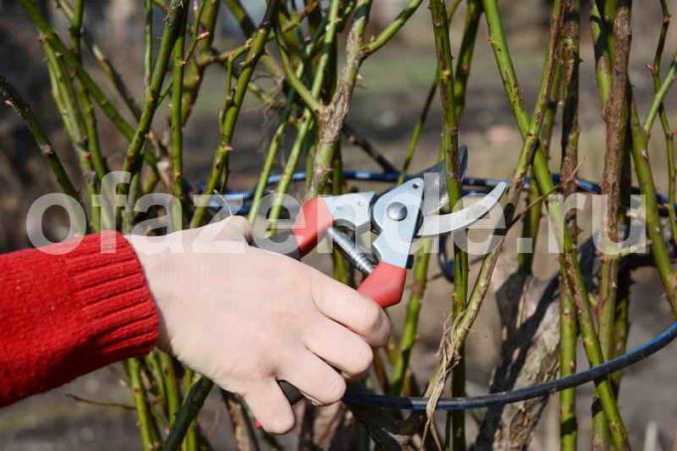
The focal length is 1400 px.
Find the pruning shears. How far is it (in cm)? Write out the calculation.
Position in the image: (387, 228)
Endpoints: (260, 246), (503, 182)
Size in pixels = sqrt((503 - 260)^2 + (246 - 182)^2) = 251 px
Physical size ≈ 12.8 cm
Depth = focal length * physical size / size in pixels = 1400 * 12.8 / 251 = 71.4 cm
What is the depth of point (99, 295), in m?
0.617
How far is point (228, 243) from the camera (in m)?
0.650
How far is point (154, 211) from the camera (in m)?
0.881
